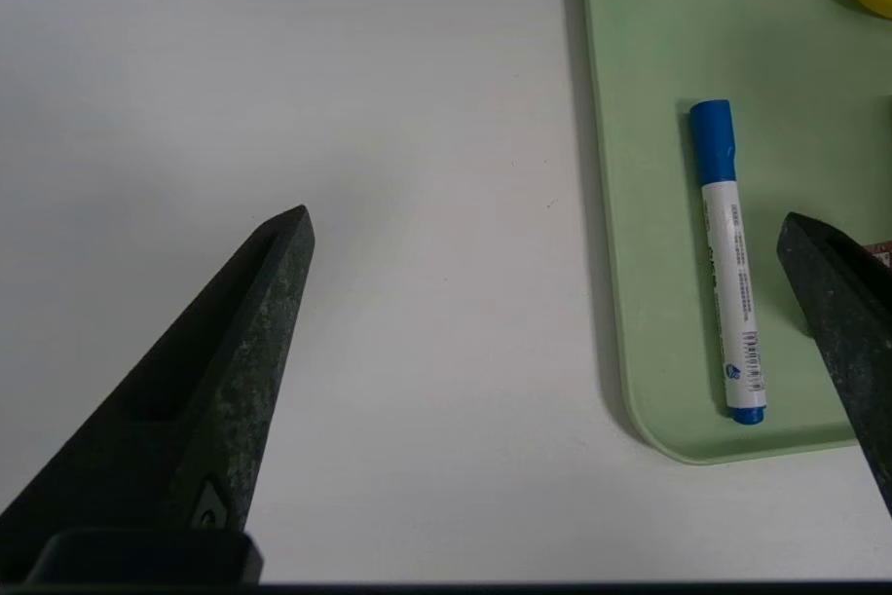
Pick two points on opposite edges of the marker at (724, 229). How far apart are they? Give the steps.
True size: about 14.3 cm
Edge pixels: (708, 101), (750, 424)
Size in the image = sqrt((750 - 708)^2 + (424 - 101)^2) = 326 px
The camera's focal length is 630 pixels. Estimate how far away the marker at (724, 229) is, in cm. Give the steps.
Depth = focal length * true size / size in the image = 630 * 14.3 / 326 = 27.6 cm
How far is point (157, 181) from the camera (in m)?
0.255
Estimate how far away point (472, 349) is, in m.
0.267
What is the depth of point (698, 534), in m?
0.273
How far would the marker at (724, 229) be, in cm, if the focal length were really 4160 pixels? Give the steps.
Depth = focal length * true size / size in the image = 4160 * 14.3 / 326 = 182.5 cm
